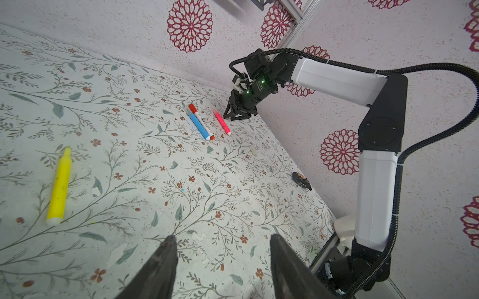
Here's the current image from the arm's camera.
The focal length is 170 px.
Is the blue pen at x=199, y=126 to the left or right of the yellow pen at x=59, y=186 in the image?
right
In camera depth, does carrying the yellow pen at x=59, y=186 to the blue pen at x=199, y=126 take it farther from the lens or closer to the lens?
farther
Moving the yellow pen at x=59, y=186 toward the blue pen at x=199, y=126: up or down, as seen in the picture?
up
